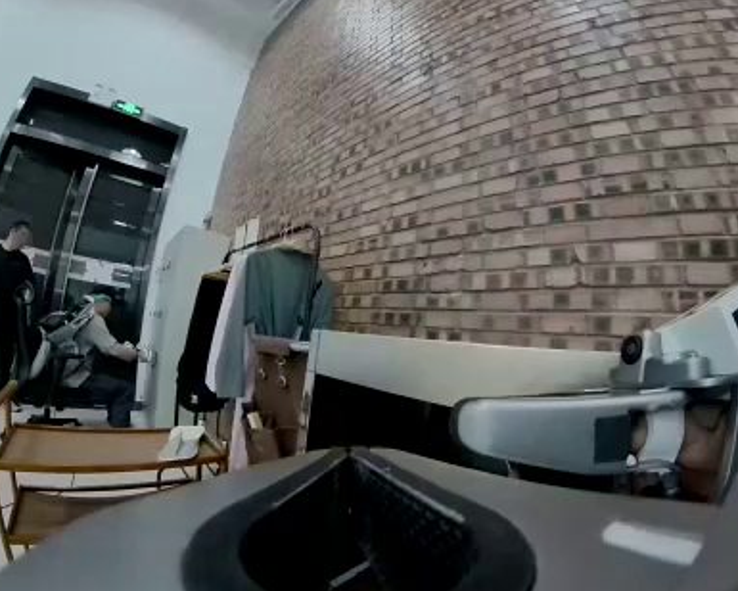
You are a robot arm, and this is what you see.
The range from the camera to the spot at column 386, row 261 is 1.15 meters.
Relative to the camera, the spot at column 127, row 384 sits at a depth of 1.68 meters.
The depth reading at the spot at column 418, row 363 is 0.38 meters.
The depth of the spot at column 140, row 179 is 2.64 meters.
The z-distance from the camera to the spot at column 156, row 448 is 0.71 meters.
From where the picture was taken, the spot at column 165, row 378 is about 1.94 meters away.
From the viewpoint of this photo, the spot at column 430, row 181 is 1.07 meters away.
